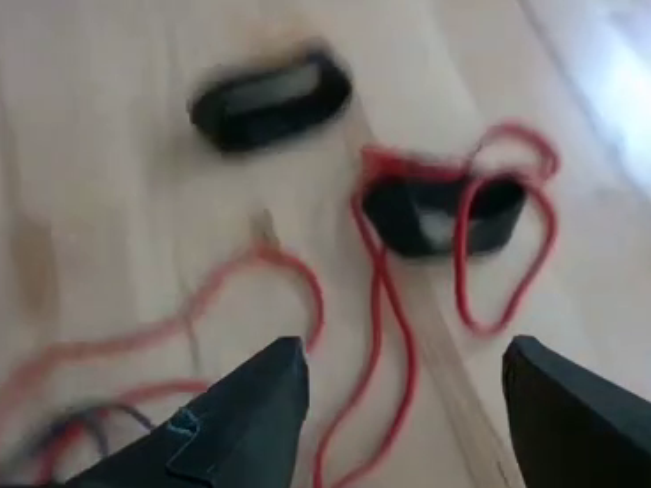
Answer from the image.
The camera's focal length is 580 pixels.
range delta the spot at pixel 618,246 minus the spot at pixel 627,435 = 134 millimetres
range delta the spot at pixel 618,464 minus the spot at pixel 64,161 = -118 millimetres
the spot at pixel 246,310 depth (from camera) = 170 millimetres
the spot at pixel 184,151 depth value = 193 millimetres
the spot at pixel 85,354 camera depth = 158 millimetres
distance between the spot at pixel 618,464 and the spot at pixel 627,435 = 4 millimetres
